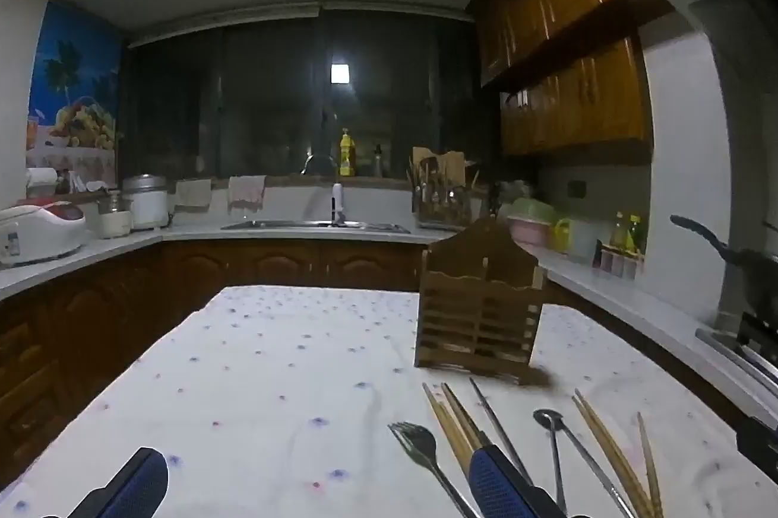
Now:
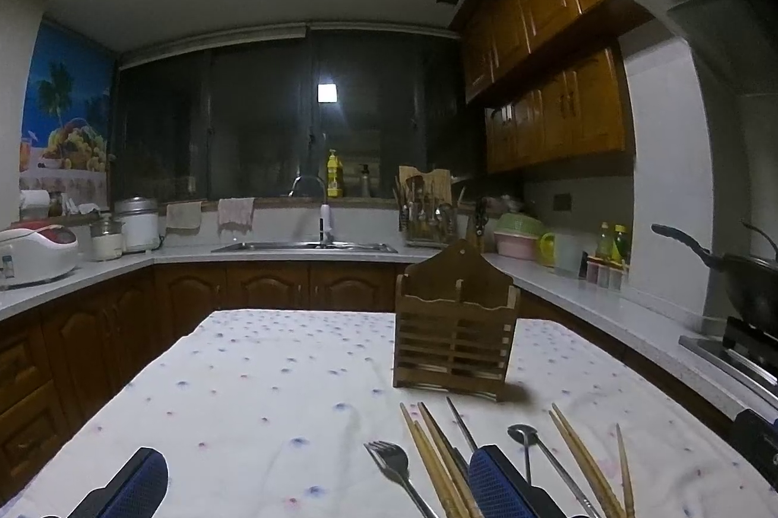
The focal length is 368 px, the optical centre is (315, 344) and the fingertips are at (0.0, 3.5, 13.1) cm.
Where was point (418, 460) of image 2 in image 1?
[445, 442]
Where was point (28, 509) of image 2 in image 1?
[29, 497]
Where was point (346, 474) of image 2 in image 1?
[371, 456]
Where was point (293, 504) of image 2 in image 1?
[316, 489]
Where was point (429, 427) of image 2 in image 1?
[454, 408]
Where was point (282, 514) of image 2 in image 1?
[305, 499]
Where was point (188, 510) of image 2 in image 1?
[202, 495]
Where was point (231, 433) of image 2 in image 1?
[247, 412]
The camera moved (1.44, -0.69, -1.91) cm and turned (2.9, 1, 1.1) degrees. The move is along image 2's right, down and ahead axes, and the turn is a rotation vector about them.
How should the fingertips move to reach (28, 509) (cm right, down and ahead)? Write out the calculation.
Same point in image 1: (29, 497)
Lens distortion: too large to triangulate
Estimated depth ≈ 20.5 cm
Right of the camera ≈ -23.1 cm
Down from the camera ≈ 13.4 cm
From the fingertips = (right, down, depth) - fingertips = (-23.1, 13.4, 20.5) - (0.0, 3.5, 13.1) = (-23.1, 9.9, 7.4) cm
Would the fingertips close on that exact spot? no
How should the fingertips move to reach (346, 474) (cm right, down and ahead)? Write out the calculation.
Same point in image 1: (371, 456)
Lens distortion: small
With the camera's turn undone = (371, 456) rotated by (-2.9, -1, -1.1) degrees = (368, 475)
Shift in x = 368 - 346 = 22 px
Pixels from centre = 368 - 315 = 53 px
Depth = (focal length × move right - pixels from centre × move ahead) / shift = (368 × 1.44 - 53 × (-1.91)) / 22 = (529.92 - (-101.23)) / 22 = 631.15 / 22 = 28.7 cm
Right of the camera ≈ 2.6 cm
Down from the camera ≈ 10.7 cm
From the fingertips = (right, down, depth) - fingertips = (2.6, 10.7, 28.7) - (0.0, 3.5, 13.1) = (2.6, 7.2, 15.6) cm
Would the fingertips close on that exact spot? no
